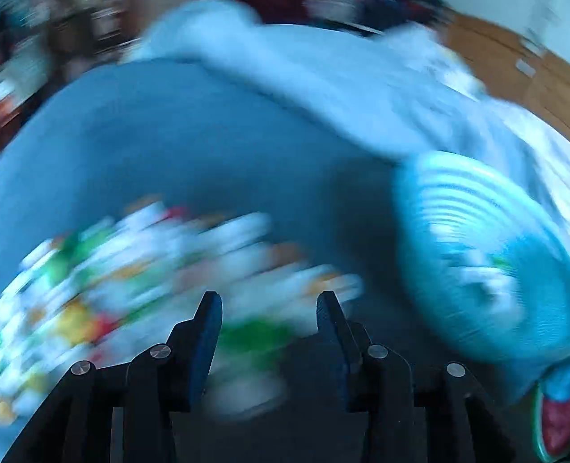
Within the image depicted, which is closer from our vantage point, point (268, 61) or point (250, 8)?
point (268, 61)

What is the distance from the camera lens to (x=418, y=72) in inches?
34.94

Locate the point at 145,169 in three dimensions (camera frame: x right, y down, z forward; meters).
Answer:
(-0.226, -0.102, 0.400)

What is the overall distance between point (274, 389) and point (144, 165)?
1.274 ft

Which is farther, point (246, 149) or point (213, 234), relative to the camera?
point (246, 149)

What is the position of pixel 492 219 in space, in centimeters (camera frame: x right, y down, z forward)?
(38.2, -2.1, 39.8)

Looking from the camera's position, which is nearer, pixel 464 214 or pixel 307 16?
pixel 464 214

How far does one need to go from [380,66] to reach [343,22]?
77.0 cm

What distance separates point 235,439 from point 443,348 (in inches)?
9.49

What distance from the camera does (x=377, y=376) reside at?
2.67 inches

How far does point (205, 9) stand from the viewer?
2.542 ft

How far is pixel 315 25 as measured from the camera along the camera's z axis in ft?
4.401

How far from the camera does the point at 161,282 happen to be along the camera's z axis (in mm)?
245

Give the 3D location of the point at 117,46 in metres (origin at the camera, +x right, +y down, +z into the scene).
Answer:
(-2.175, -2.486, 2.533)

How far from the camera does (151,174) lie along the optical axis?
0.391 m

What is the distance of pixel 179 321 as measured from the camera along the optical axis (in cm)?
21.6

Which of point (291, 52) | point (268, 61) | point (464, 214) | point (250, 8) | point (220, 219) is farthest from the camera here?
point (250, 8)

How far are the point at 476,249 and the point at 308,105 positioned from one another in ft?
1.519

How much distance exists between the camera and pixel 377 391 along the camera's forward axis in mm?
62

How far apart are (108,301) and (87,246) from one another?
84 mm

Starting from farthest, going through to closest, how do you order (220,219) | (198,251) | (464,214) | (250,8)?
(250,8)
(464,214)
(220,219)
(198,251)

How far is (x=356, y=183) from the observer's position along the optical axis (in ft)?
1.508

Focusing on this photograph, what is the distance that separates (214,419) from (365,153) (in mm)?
533
